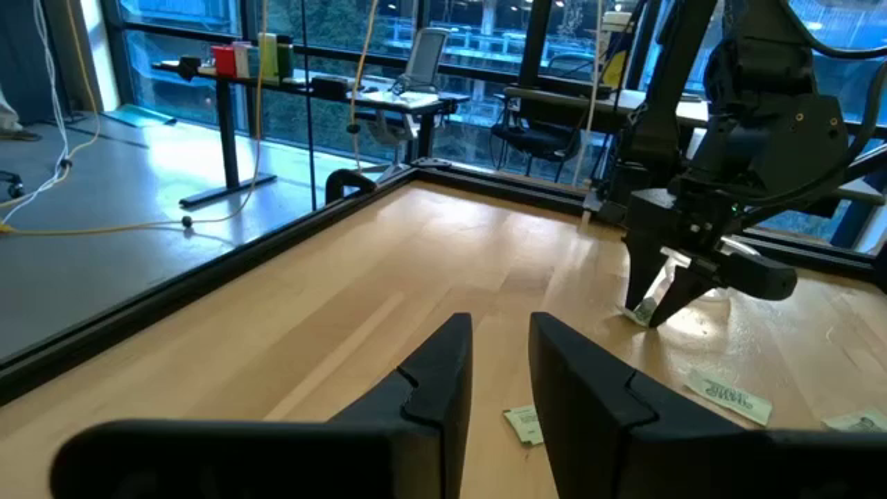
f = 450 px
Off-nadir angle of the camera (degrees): 64
